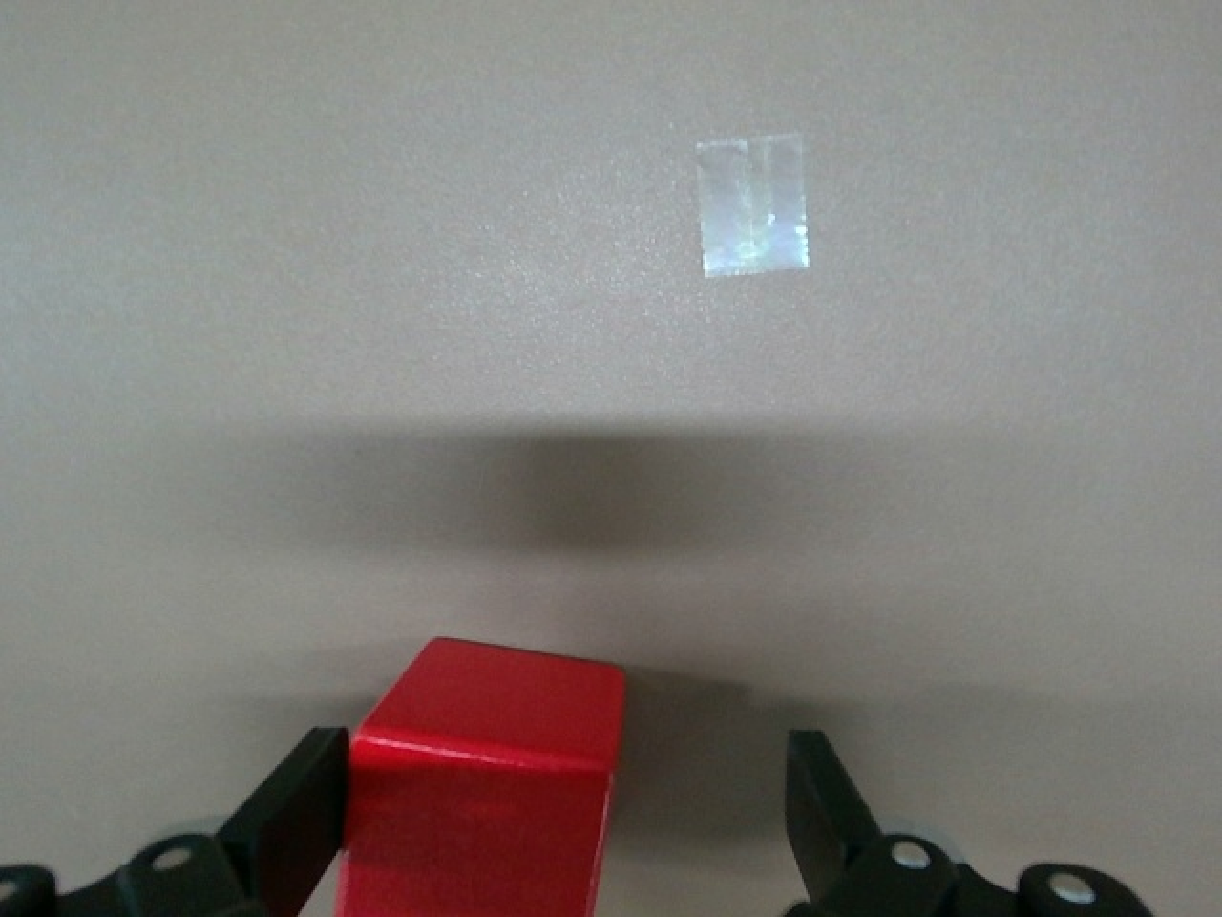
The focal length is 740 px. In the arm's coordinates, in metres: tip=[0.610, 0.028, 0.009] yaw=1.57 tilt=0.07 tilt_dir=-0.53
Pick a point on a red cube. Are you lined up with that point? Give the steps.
Red cube: pixel (491, 780)
Spot straight below the gripper: (570, 746)
Error right in the picture ≈ -0.012 m
Error up in the picture ≈ 0.008 m, after correcting for the viewing angle (in raw pixels, the point is below the landing spot)
Picture right, in the arm's axes = (cos(yaw), sin(yaw)) = (cos(1.57), sin(1.57)) = (0.001, 1.000)
Picture up, in the arm's axes = (-sin(yaw), cos(yaw)) = (-1.000, 0.001)
Move = error right * picture right + error up * picture up = -0.012 * (0.001, 1.000) + 0.008 * (-1.000, 0.001) = (-0.008, -0.012) m
Goal = tip + move = (0.610, 0.028) + (-0.008, -0.012) = (0.602, 0.016) m
Distance to move = sqrt((-0.008)^2 + (-0.012)^2) = 0.014 m
Lined up (within 0.02 m)? 0.014 < 0.02, so yes
